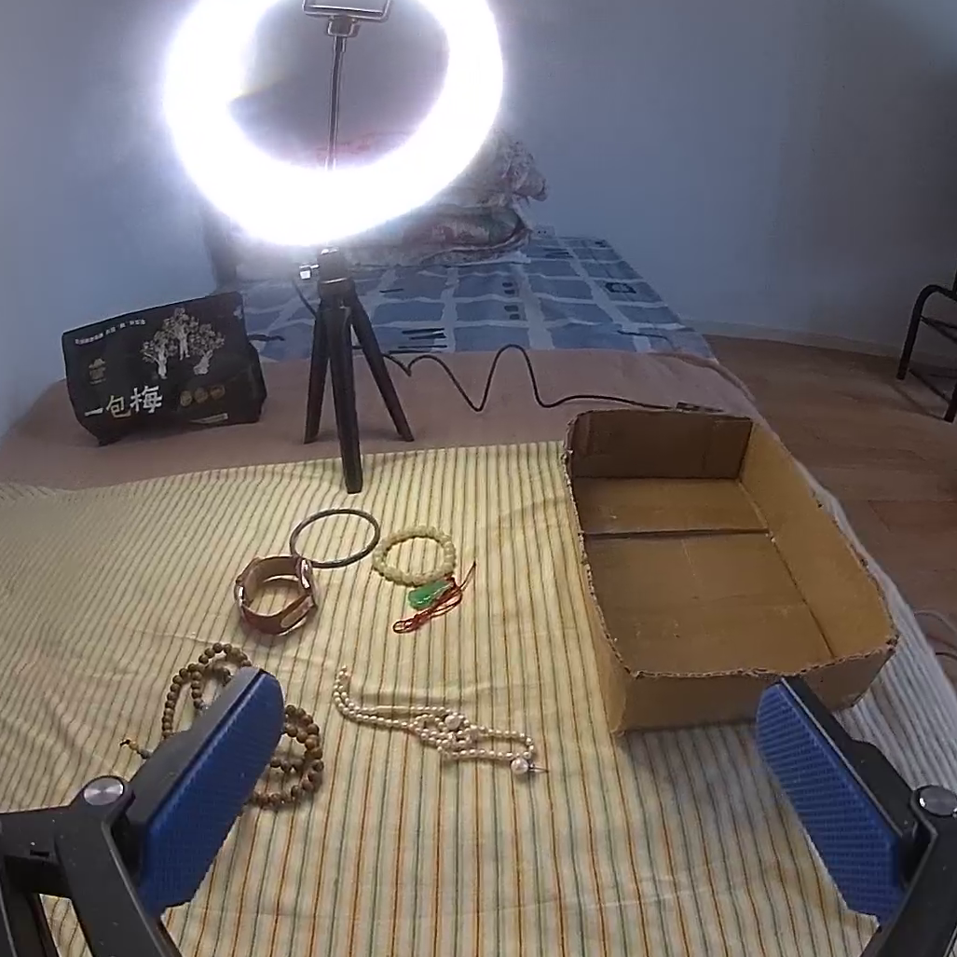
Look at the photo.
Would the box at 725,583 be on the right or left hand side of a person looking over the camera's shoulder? right
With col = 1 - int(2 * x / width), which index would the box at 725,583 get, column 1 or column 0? column 0
